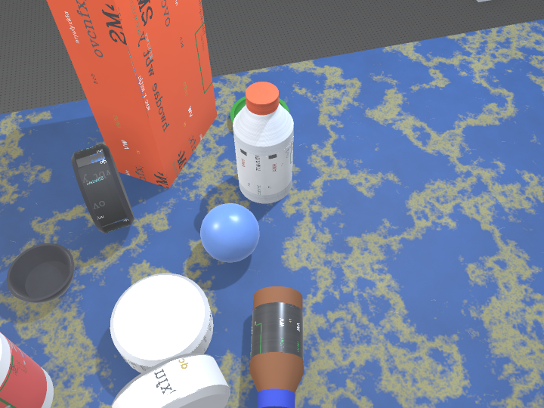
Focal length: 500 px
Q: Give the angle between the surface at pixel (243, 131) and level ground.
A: 57°
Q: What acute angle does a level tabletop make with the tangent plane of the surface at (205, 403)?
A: 90°
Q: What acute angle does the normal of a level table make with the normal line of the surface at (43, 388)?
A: 90°
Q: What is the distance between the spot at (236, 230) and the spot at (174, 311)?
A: 9 centimeters
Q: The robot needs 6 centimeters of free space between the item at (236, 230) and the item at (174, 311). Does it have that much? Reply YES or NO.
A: NO
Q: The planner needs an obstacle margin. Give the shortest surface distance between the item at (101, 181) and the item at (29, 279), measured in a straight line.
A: 3 centimeters
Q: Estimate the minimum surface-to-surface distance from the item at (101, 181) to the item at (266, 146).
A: 11 centimeters
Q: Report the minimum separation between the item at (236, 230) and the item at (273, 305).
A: 4 centimeters
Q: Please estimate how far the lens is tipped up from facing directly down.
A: 36°
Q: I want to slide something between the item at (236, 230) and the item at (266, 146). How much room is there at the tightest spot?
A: 3 centimeters
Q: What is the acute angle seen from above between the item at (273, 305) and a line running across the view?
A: 89°
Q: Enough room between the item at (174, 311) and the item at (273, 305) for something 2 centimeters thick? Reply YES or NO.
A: YES
